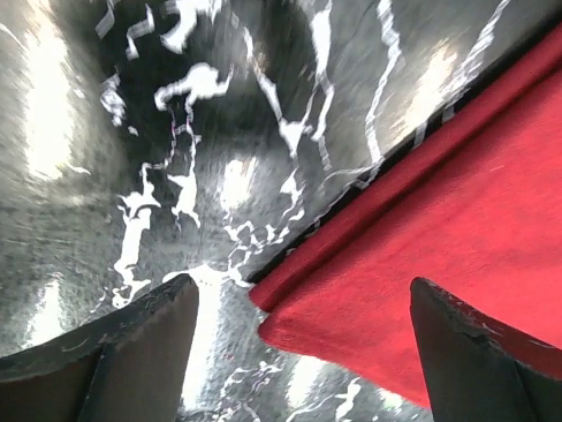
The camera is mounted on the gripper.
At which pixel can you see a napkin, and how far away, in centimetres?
x=494, y=212, 19.6 centimeters
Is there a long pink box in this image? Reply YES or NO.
NO.
